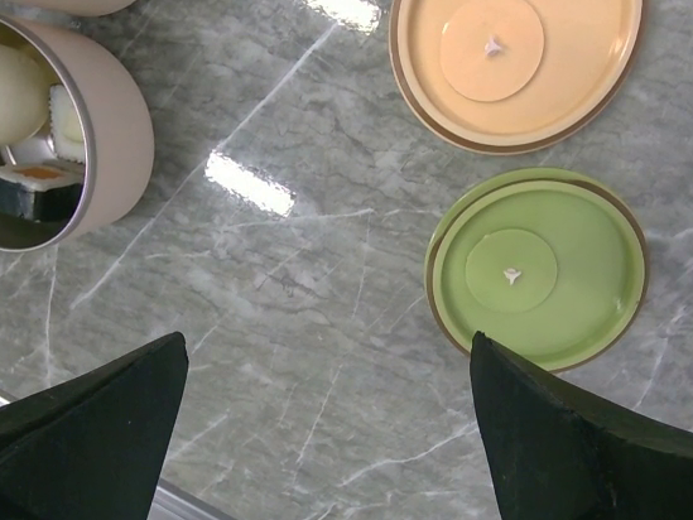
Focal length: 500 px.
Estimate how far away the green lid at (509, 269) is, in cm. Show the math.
Actual size ≈ 10.9 cm
Opposite edges: (427, 269), (645, 269)
Apparent size = 645 - 427 = 218 px
Depth = focal length * actual size / apparent size = 500 * 10.9 / 218 = 25.0 cm
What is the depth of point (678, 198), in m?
0.246
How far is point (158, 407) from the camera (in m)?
0.128
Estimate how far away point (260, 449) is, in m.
0.354
